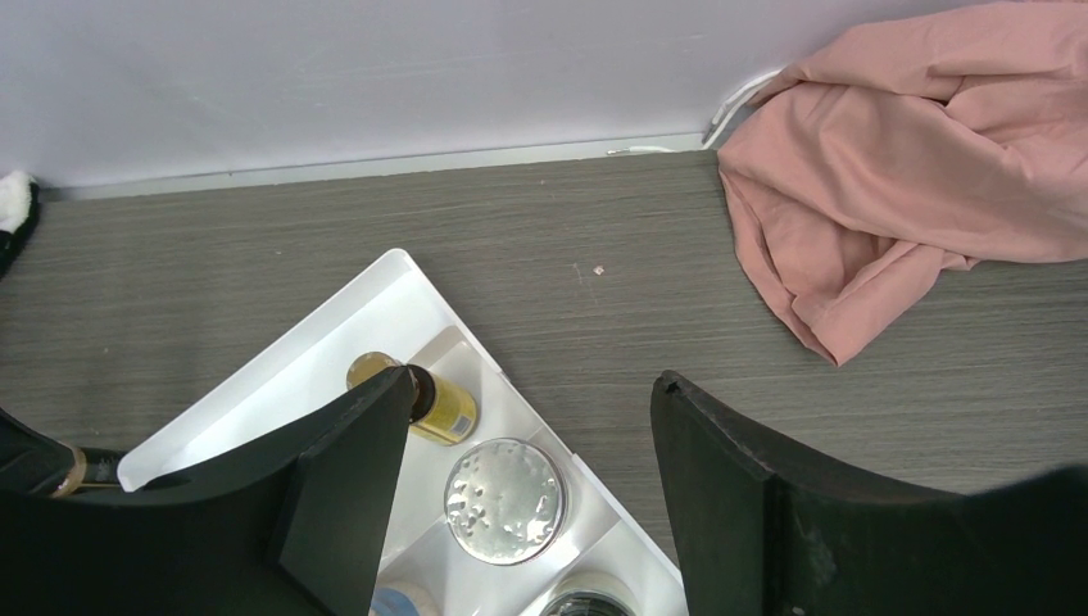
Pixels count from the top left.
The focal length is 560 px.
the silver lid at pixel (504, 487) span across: 5.6 cm.
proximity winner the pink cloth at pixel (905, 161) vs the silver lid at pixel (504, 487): The silver lid.
